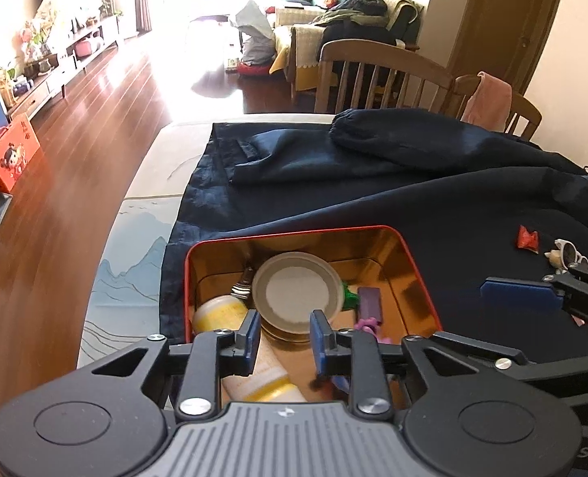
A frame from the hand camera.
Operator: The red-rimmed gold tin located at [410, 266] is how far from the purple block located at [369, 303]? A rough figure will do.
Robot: 48 millimeters.
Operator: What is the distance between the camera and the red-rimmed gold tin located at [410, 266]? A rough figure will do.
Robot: 242 millimeters.
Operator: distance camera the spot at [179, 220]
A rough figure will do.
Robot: 316 millimeters.
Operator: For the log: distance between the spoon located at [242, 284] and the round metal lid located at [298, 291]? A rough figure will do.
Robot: 47 millimeters.
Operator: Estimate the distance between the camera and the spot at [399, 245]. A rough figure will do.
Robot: 255 millimeters.
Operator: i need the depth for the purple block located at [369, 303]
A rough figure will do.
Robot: 257 millimeters.
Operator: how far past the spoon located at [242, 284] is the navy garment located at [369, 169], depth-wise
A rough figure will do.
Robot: 149 millimeters.
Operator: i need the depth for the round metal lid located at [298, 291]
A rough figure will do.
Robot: 251 millimeters.
